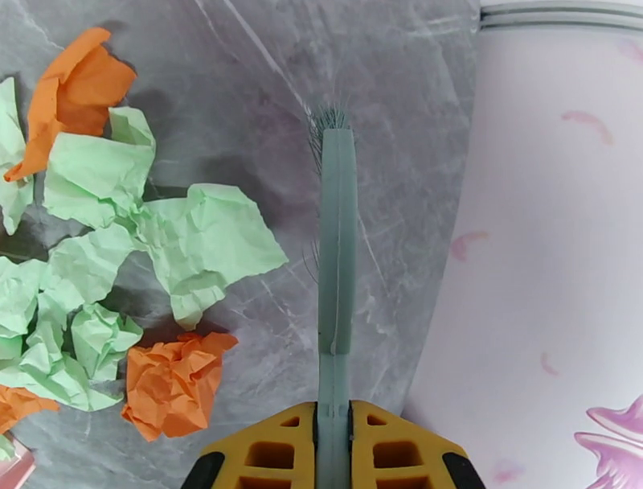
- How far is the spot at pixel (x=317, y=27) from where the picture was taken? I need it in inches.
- It's 8.2 in away.
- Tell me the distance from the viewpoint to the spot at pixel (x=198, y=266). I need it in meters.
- Somewhere near 0.195 m.
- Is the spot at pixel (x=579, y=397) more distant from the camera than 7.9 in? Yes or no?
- yes
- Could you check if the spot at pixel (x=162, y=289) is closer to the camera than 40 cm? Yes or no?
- yes
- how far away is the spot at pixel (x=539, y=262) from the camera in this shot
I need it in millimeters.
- Looks like 349 mm.
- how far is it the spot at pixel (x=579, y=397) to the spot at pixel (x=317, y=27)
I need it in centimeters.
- That's roughly 46.6 cm.
